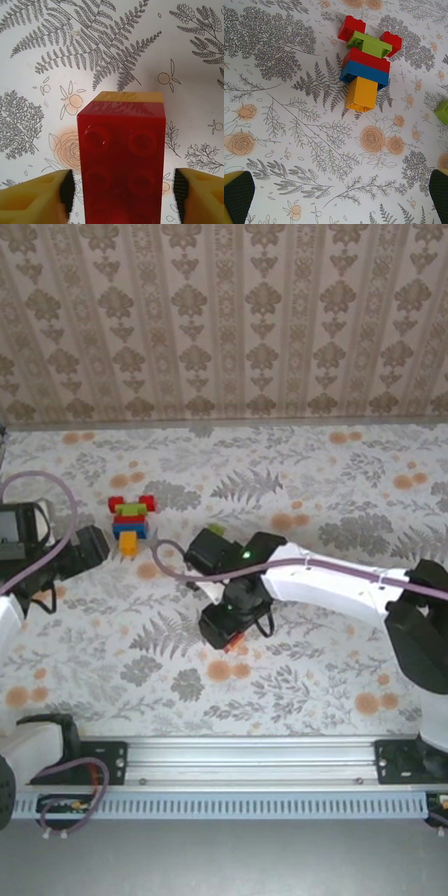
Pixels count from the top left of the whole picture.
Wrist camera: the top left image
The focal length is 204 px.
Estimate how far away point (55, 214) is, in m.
0.073
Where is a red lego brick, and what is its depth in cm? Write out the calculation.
Position in the image: (123, 158)
Opposite edges: (80, 158), (163, 158)
Size in pixels = 163 - 80 = 83 px
Real size ≈ 3.5 cm
Depth = focal length * real size / size in pixels = 204 * 3.5 / 83 = 8.6 cm
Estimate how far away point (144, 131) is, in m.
0.080
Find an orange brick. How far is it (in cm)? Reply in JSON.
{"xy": [128, 97], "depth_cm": 10.9}
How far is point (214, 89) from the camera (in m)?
0.136
